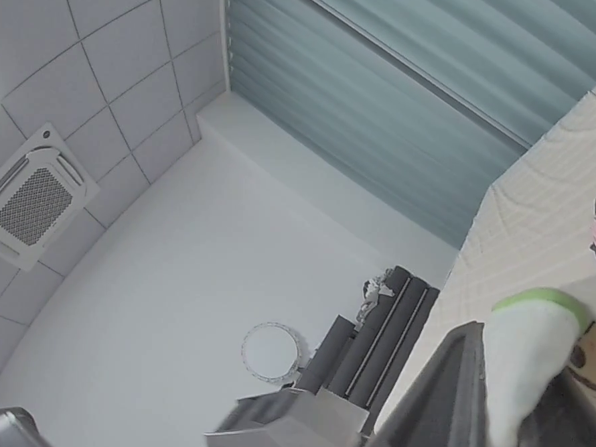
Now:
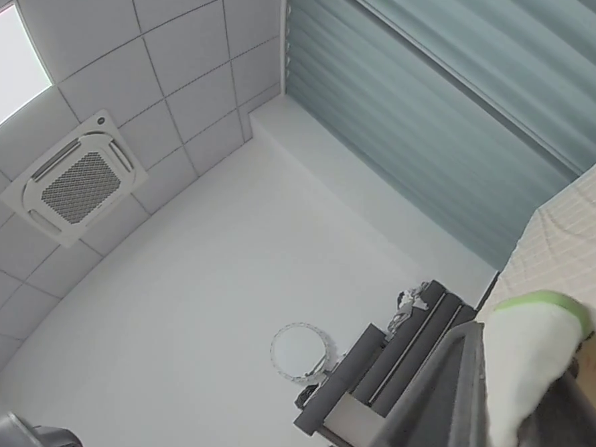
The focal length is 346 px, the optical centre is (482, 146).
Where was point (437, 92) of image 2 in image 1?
[383, 77]
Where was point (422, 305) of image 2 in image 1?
[388, 292]
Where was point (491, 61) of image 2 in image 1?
[434, 41]
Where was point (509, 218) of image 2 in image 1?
[466, 197]
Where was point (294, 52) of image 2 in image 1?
[237, 47]
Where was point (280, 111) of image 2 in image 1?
[227, 109]
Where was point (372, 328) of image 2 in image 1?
[341, 319]
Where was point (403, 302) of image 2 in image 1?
[369, 291]
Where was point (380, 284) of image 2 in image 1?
[344, 275]
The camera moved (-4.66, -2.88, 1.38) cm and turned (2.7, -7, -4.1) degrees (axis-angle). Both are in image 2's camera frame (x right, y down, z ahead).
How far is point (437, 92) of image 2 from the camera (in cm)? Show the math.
Same point in image 1: (383, 77)
Lens distortion: small
Without the rotation = (383, 77) rotated by (-2.7, 7, 4.1) degrees = (432, 90)
Parallax in x = 432 − 437 = -5 px, too small to triangulate
Depth ≈ 229.1 cm
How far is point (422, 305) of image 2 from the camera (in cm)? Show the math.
Same point in image 1: (388, 292)
Lens distortion: too large to triangulate
Depth ≈ 281.0 cm
